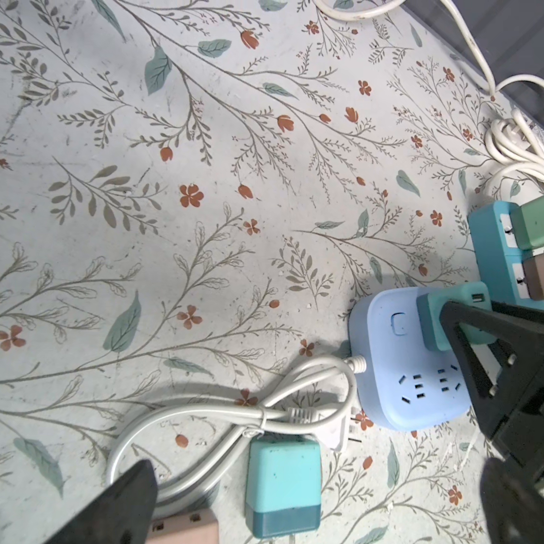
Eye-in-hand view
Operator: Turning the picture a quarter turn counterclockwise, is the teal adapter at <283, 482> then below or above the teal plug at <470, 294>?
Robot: below
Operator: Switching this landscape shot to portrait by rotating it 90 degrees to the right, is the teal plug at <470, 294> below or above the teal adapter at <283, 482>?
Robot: below
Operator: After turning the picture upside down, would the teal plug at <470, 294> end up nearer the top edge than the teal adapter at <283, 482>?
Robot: no
